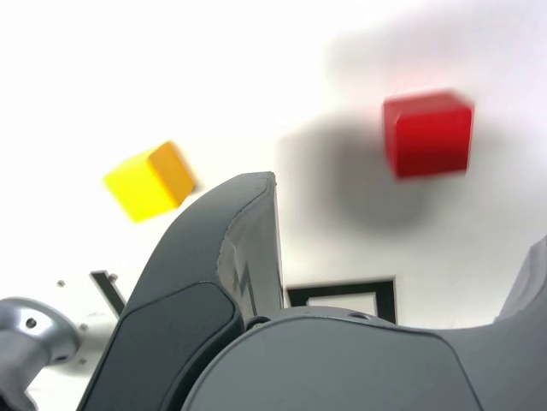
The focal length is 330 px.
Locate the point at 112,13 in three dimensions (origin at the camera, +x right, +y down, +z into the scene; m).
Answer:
(-0.100, -0.121, 0.208)

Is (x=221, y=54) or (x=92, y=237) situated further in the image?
(x=92, y=237)

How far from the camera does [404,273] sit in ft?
0.929

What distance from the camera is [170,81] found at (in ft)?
0.738

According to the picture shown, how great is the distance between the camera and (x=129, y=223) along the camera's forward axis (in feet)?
0.958

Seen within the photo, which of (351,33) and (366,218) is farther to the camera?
(366,218)

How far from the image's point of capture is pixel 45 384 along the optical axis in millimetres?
456

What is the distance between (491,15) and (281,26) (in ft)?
0.387

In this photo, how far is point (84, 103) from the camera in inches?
9.47

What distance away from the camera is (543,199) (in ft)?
0.770

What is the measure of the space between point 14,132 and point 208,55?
0.569 ft

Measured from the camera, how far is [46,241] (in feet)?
1.037

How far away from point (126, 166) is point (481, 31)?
22.9 centimetres

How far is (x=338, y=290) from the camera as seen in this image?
302 mm

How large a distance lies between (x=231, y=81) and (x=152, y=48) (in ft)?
0.180

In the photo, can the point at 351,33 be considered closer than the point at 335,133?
Yes

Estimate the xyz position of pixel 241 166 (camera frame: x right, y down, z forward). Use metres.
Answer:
(-0.022, -0.030, 0.251)

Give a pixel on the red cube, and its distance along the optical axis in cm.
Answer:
(427, 134), 18.2 cm
